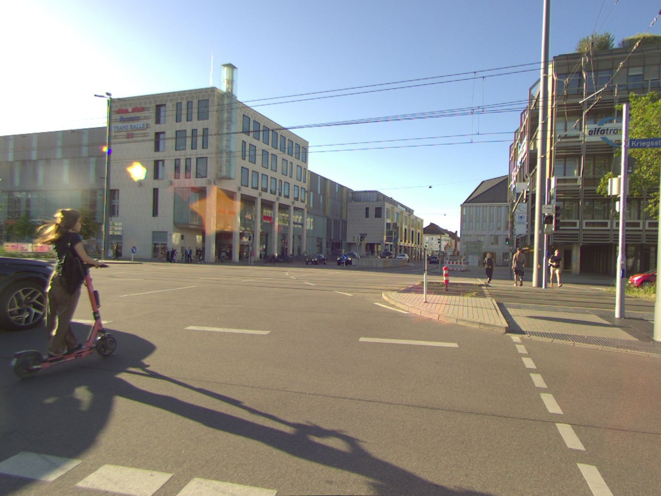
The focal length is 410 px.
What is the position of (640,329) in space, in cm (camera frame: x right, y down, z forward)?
(546, 138, 708)

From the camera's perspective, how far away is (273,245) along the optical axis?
214ft

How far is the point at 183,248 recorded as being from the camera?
49.0 metres

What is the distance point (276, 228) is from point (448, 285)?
59.2 m

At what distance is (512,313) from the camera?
8552 mm

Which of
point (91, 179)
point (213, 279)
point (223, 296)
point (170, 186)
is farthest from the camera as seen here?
point (91, 179)

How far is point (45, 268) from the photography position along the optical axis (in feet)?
14.8

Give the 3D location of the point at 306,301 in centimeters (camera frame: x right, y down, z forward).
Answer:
(-58, 121, 958)

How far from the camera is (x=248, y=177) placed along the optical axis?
192 feet

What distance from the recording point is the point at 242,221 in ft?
206

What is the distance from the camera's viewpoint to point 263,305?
9057 millimetres

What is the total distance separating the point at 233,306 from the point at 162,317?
1.75 m

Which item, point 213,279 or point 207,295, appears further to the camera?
point 213,279

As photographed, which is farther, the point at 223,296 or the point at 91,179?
the point at 91,179

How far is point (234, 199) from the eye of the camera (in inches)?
2196

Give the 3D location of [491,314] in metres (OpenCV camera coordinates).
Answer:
(3.16, 1.25, 7.94)

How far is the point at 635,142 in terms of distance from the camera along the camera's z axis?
21.8 feet

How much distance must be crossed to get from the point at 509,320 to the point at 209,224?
4726 centimetres

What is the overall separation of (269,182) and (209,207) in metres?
15.3

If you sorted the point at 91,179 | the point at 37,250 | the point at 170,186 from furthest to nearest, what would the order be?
the point at 91,179 > the point at 170,186 > the point at 37,250

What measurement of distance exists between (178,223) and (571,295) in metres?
50.2

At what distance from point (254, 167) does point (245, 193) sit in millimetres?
3904

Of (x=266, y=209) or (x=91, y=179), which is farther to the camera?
(x=266, y=209)
